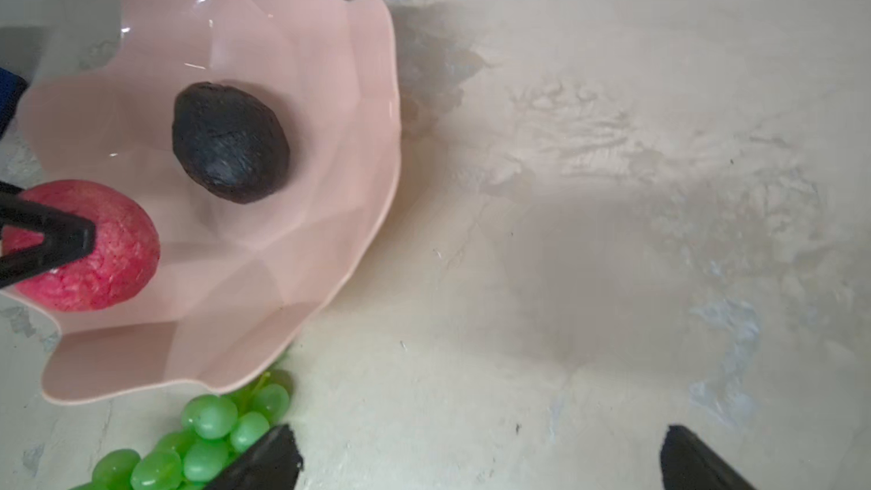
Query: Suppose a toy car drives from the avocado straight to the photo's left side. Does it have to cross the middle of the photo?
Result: no
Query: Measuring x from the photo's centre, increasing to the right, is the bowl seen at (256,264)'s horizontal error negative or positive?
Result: negative
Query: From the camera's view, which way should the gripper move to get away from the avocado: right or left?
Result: right
